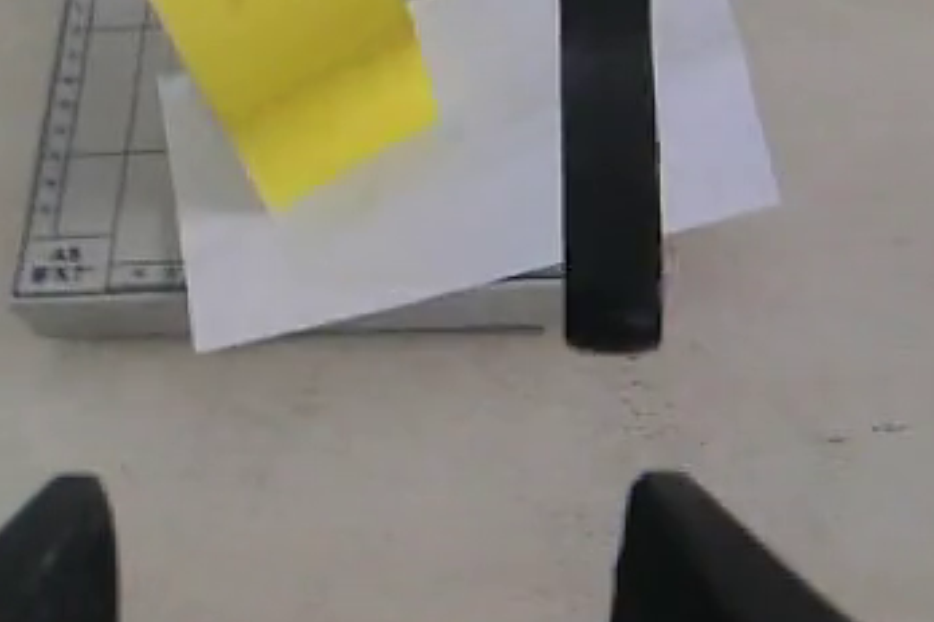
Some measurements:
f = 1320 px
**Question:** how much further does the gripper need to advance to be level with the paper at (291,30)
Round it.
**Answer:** ~26 cm

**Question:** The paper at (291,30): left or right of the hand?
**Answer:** Left

